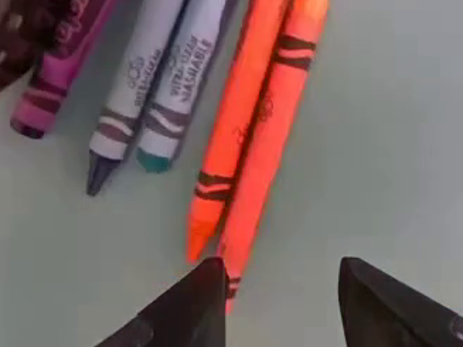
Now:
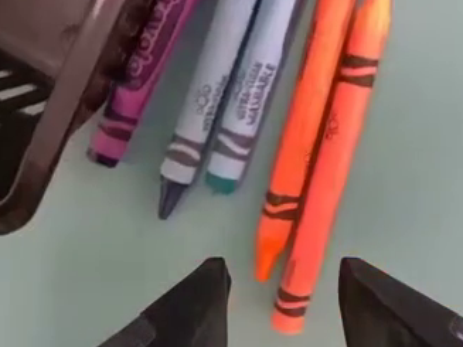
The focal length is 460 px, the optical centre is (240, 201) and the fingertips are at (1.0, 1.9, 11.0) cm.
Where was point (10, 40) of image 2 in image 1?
out of view
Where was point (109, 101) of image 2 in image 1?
[35, 69]
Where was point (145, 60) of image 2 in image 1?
[74, 27]
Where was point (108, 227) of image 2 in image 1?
[31, 202]
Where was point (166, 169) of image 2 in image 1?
[95, 143]
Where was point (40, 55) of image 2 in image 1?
out of view
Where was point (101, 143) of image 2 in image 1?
[25, 113]
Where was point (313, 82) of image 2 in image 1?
[250, 62]
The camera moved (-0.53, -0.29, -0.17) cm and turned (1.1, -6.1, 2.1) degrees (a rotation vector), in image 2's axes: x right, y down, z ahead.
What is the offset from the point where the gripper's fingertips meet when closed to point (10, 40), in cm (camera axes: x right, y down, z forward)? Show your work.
In image 1: out of view, so can't triangulate
Depth: about 11.7 cm
Right of the camera = (x - centre x) * depth / focal length = (10 - 240) * 11.7 / 460 = -5.8 cm
Down from the camera = (y - centre y) * depth / focal length = (40 - 201) * 11.7 / 460 = -4.1 cm
Offset = (right, down, depth) - fingertips = (-5.8, -4.1, 11.7) - (1.0, 1.9, 11.0) = (-6.8, -6.0, 0.7) cm
Between the fingers? no
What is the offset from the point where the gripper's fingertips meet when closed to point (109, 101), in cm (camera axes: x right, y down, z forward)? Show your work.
In image 1: (35, 69)
Lens distortion: small, but the parallax is too slight for a reliable depth
Depth: about 11.2 cm
Right of the camera = (x - centre x) * depth / focal length = (109 - 240) * 11.2 / 460 = -3.2 cm
Down from the camera = (y - centre y) * depth / focal length = (101 - 201) * 11.2 / 460 = -2.4 cm
Offset = (right, down, depth) - fingertips = (-3.2, -2.4, 11.2) - (1.0, 1.9, 11.0) = (-4.2, -4.3, 0.2) cm
Between the fingers? no
